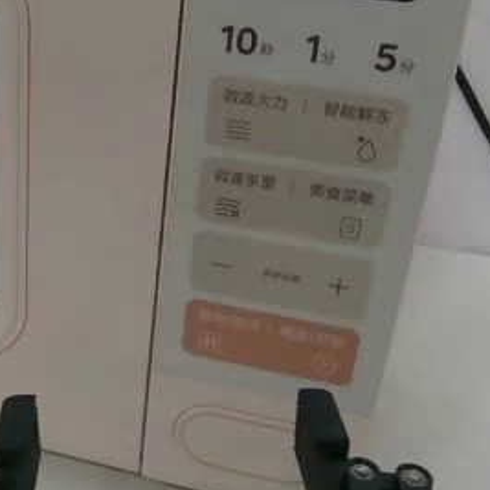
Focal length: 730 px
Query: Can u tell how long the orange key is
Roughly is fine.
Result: 6cm.
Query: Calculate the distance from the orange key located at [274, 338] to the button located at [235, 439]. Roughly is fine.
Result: 5cm.
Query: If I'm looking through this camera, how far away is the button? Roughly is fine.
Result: 27cm.
